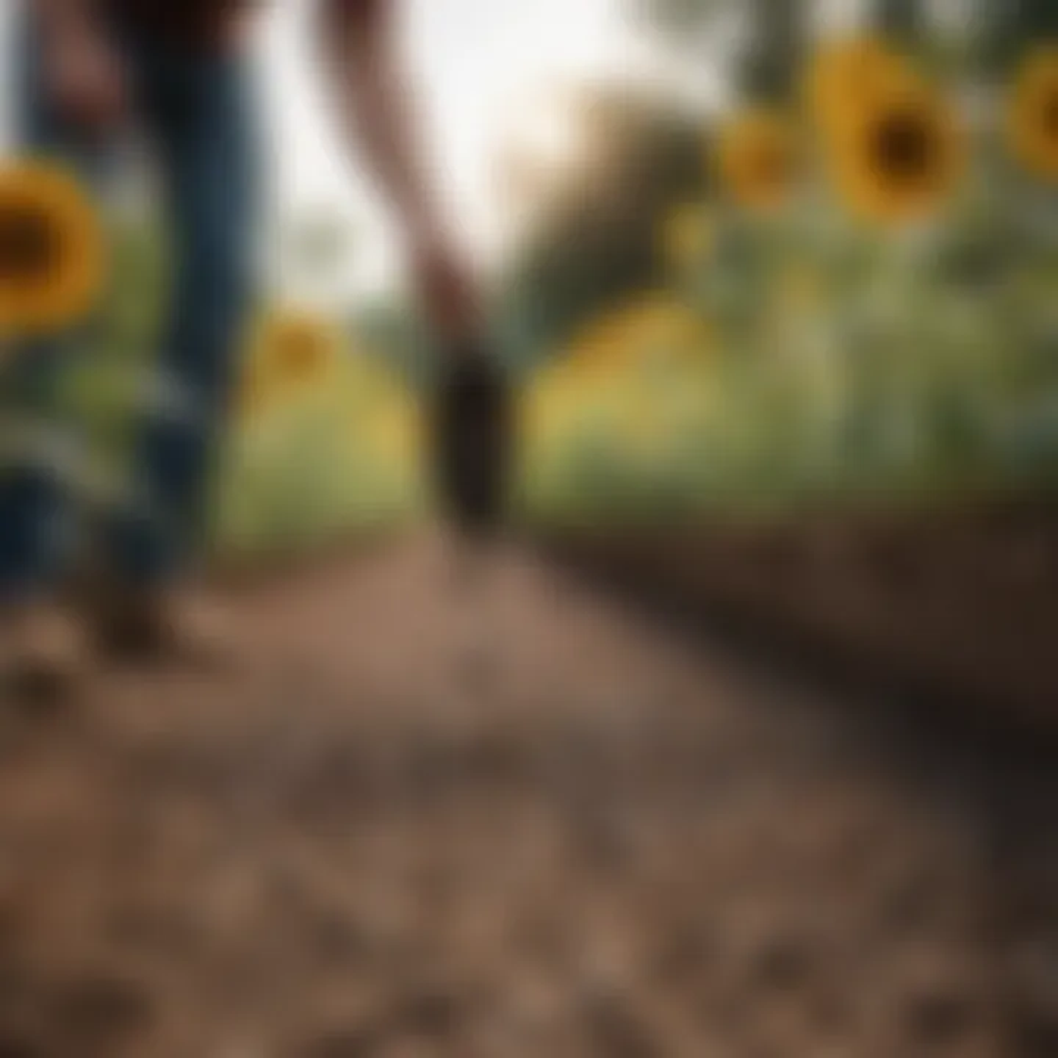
The span of the sunflower near column 900, row 155 from edge to edge is 0.2 meters.
The sunflower near column 900, row 155 sits 4.4 meters from the camera.
